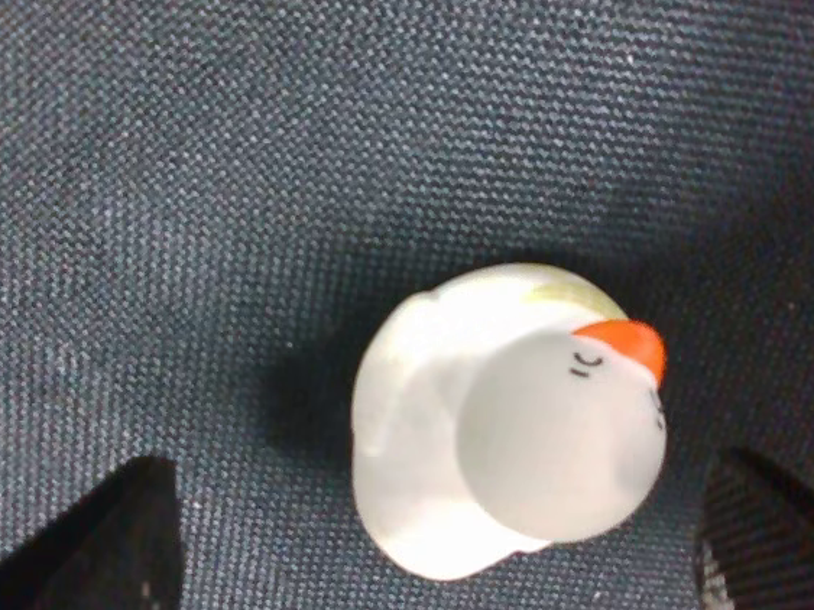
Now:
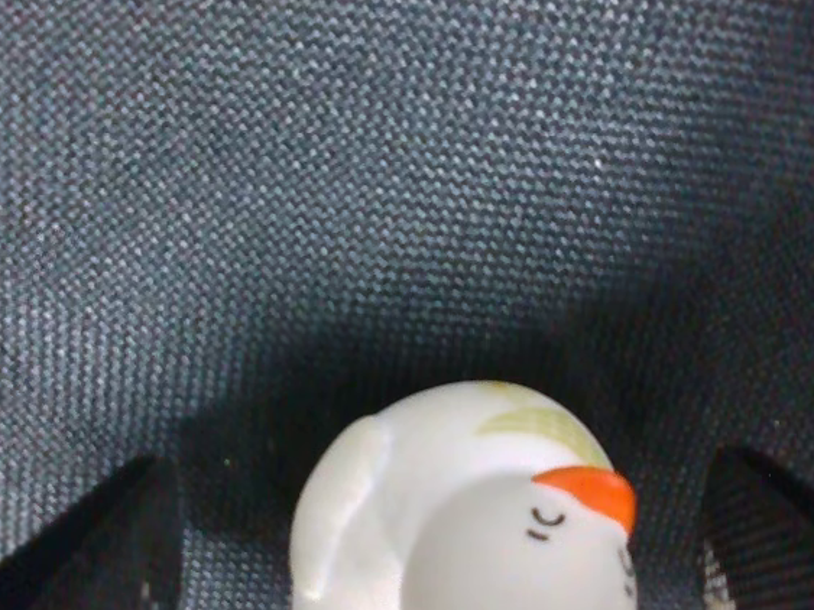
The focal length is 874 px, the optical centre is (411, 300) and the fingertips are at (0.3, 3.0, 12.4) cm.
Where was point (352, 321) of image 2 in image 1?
[403, 211]
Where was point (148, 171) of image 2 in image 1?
[222, 70]
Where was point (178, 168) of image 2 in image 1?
[249, 68]
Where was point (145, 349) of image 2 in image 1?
[218, 237]
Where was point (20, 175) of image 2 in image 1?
[109, 74]
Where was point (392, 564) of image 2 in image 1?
[445, 419]
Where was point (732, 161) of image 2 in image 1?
[751, 58]
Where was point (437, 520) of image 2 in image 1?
[487, 372]
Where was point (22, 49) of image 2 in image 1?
out of view
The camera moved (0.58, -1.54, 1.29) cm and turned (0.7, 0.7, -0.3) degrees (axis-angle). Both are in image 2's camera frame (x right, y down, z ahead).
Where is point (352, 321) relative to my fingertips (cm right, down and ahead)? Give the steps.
In image 1: (403, 211)
Lens distortion: small
Without the rotation = (403, 211) rotated by (-0.7, -0.7, 0.3) degrees = (393, 222)
Shift in y = 222 - 321 = -99 px
Pixels from centre = 222 - 300 = -78 px
Depth = (focal length × move down - pixels from centre × move ahead) / shift = (874 × (-1.54) - (-78) × 1.29) / (-99) = (-1345.96 - (-100.62)) / (-99) = -1245.34 / (-99) = 12.6 cm
Right of the camera = (x - centre x) × depth / focal length = (352 - 411) × 12.6 / 874 = -0.9 cm
Down from the camera = (y - centre y) × depth / focal length = (321 - 300) × 12.6 / 874 = 0.3 cm
Offset = (right, down, depth) - fingertips = (-0.9, 0.3, 12.6) - (0.3, 3.0, 12.4) = (-1.2, -2.7, 0.2) cm
Between the fingers? no
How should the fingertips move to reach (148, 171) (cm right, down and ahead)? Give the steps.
In image 1: (222, 70)
Lens distortion: small
Without the rotation = (222, 70) rotated by (-0.7, -0.7, 0.3) degrees = (213, 80)
Shift in y = 80 - 171 = -91 px
Pixels from centre = 80 - 300 = -220 px
Depth = (focal length × move down - pixels from centre × move ahead) / shift = (874 × (-1.54) - (-220) × 1.29) / (-91) = (-1345.96 - (-283.8)) / (-91) = -1062.16 / (-91) = 11.7 cm
Right of the camera = (x - centre x) × depth / focal length = (148 - 411) × 11.7 / 874 = -3.5 cm
Down from the camera = (y - centre y) × depth / focal length = (171 - 300) × 11.7 / 874 = -1.7 cm
Offset = (right, down, depth) - fingertips = (-3.5, -1.7, 11.7) - (0.3, 3.0, 12.4) = (-3.8, -4.7, -0.7) cm
Between the fingers? no
